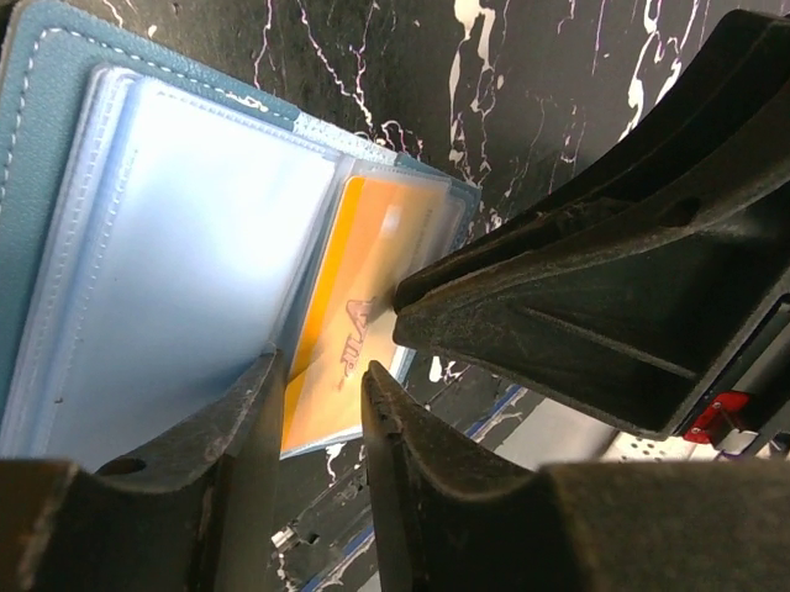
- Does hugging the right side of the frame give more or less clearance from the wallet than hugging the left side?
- More.
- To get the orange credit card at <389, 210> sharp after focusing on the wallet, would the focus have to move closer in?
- No.
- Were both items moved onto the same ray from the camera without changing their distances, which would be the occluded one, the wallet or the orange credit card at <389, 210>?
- The orange credit card.
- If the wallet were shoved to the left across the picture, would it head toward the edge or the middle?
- The edge.
